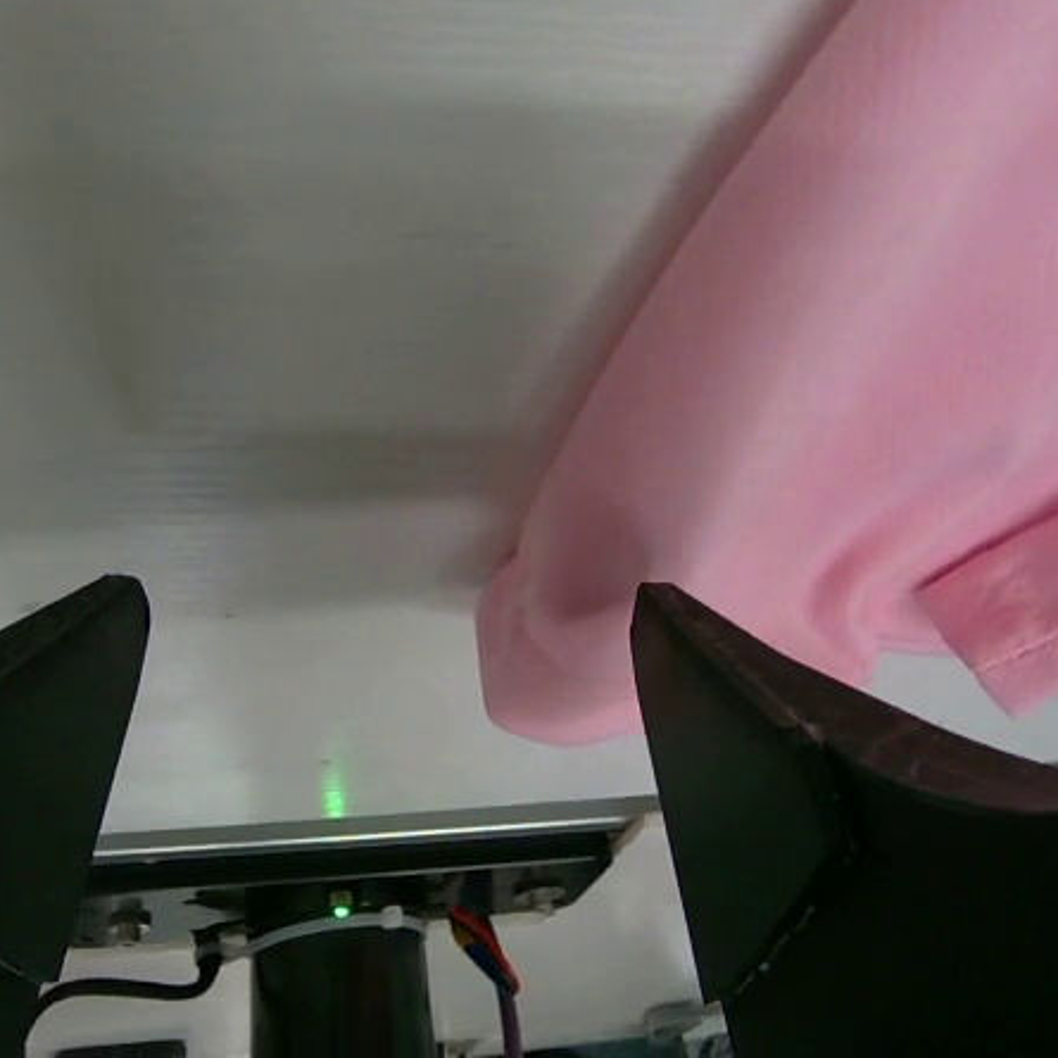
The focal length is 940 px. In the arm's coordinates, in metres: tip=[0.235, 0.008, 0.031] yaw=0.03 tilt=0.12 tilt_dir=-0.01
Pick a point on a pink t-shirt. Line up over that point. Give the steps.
Pink t-shirt: at (892, 414)
Going straight down, the gripper lands at: (371, 491)
Gap right in the picture ~ 0.086 m
Gap up in the picture ~ 0.016 m
Picture right, in the arm's axes = (cos(yaw), sin(yaw)) = (cos(0.03), sin(0.03)) = (1.000, 0.030)
Picture up, in the arm's axes = (-sin(yaw), cos(yaw)) = (-0.030, 1.000)
Move = gap right * picture right + gap up * picture up = 0.086 * (1.000, 0.030) + 0.016 * (-0.030, 1.000) = (0.086, 0.019) m
New position = tip + move = (0.235, 0.008) + (0.086, 0.019) = (0.321, 0.027) m
Length of the move = sqrt(0.086**2 + 0.019**2) = 0.088 m
Already lined up (within 0.02 m)? 0.088 >= 0.02, so no
